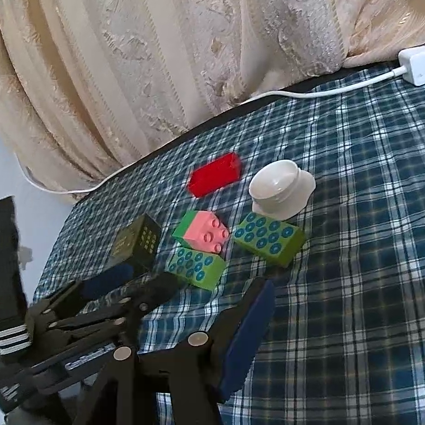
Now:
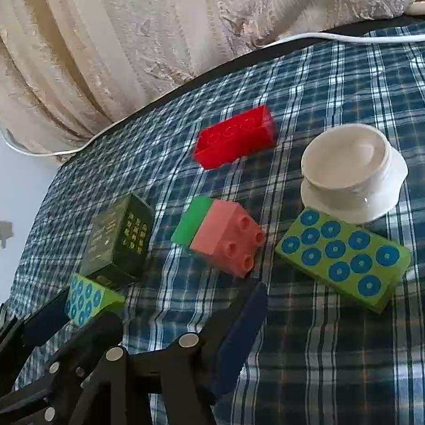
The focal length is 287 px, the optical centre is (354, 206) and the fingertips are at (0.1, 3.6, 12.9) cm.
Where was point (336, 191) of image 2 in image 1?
[264, 200]
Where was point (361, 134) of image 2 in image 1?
[283, 165]
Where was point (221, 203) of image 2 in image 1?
[202, 213]
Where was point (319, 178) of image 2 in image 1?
[256, 193]
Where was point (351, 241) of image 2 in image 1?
[270, 227]
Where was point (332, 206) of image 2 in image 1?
[266, 211]
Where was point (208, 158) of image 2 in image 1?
[197, 189]
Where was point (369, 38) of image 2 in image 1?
[313, 93]
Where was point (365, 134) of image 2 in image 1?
[286, 165]
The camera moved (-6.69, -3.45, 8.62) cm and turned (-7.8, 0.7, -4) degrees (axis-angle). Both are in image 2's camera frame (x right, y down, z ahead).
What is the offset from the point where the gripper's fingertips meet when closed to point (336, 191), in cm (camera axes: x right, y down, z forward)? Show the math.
Same point in image 1: (264, 200)
Lens distortion: small
Without the rotation = (264, 200) rotated by (7.8, -0.7, 4) degrees = (261, 154)
Parallax in x = 261 - 336 = -75 px
Pixels from centre = 261 - 354 = -93 px
Depth = (focal length * move right - pixels from centre * move ahead) / parallax = (287 * (-6.69) - (-93) * 8.62) / (-75) = (-1920.03 - (-801.66)) / (-75) = -1118.37 / (-75) = 14.9 cm
Right of the camera = (x - centre x) * depth / focal length = (336 - 354) * 14.9 / 287 = -0.9 cm
Down from the camera = (y - centre y) * depth / focal length = (191 - 206) * 14.9 / 287 = -0.8 cm
Offset = (right, down, depth) - fingertips = (-0.9, -0.8, 14.9) - (0.1, 3.6, 12.9) = (-1.0, -4.4, 2.0) cm
Between the fingers? no
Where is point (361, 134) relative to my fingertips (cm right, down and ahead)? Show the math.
Same point in image 1: (283, 165)
Lens distortion: small
Without the rotation = (283, 165) rotated by (7.8, -0.7, 4) degrees = (282, 119)
Parallax in x = 282 - 361 = -79 px
Pixels from centre = 282 - 354 = -72 px
Depth = (focal length * move right - pixels from centre * move ahead) / parallax = (287 * (-6.69) - (-72) * 8.62) / (-79) = (-1920.03 - (-620.64)) / (-79) = -1299.39 / (-79) = 16.4 cm
Right of the camera = (x - centre x) * depth / focal length = (361 - 354) * 16.4 / 287 = 0.4 cm
Down from the camera = (y - centre y) * depth / focal length = (134 - 206) * 16.4 / 287 = -4.1 cm
Offset = (right, down, depth) - fingertips = (0.4, -4.1, 16.4) - (0.1, 3.6, 12.9) = (0.3, -7.7, 3.5) cm
Between the fingers? no
